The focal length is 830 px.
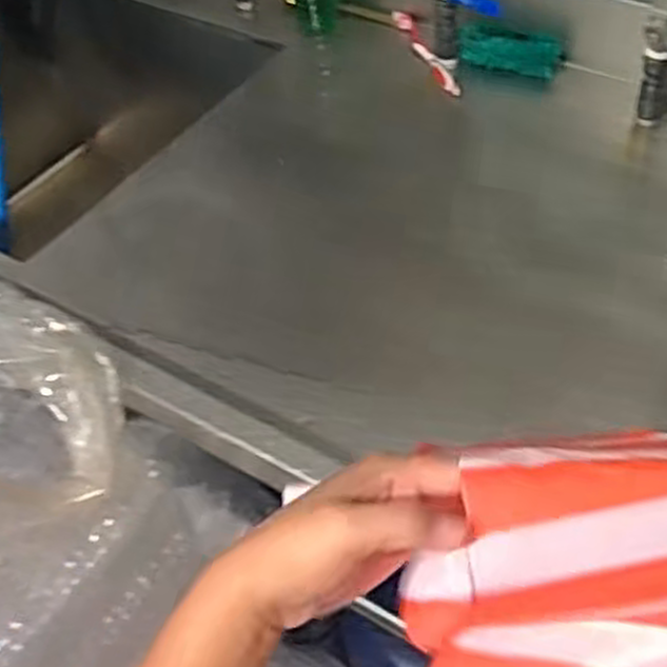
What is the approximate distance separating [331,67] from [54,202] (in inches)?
22.51

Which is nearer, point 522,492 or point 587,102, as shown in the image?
point 522,492

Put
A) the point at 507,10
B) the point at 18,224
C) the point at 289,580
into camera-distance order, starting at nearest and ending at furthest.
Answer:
the point at 289,580 → the point at 507,10 → the point at 18,224

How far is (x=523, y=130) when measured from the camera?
99.0cm

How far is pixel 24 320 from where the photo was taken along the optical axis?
0.692 m

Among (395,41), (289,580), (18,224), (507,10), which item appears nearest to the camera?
(289,580)

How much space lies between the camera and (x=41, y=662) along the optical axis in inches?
30.34

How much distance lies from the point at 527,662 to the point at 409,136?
71.7cm

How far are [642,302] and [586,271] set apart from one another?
0.078m

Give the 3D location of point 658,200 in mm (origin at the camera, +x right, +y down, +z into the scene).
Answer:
(387, -157, 945)

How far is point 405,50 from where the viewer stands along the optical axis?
1.027 m

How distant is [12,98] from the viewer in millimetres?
1382

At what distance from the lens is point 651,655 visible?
0.456m

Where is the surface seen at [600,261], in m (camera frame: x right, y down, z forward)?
(0.331, -0.088, 1.002)

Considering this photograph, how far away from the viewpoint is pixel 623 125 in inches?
36.69

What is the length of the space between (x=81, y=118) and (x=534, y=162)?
907 mm

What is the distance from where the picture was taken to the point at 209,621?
38.5 centimetres

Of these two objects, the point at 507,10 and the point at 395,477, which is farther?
the point at 507,10

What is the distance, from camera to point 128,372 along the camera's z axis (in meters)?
0.738

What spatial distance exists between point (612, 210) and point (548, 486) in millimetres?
658

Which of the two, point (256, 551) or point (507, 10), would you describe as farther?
point (507, 10)

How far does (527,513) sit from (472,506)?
0.087 feet

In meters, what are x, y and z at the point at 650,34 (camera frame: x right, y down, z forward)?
(0.307, -0.289, 0.750)
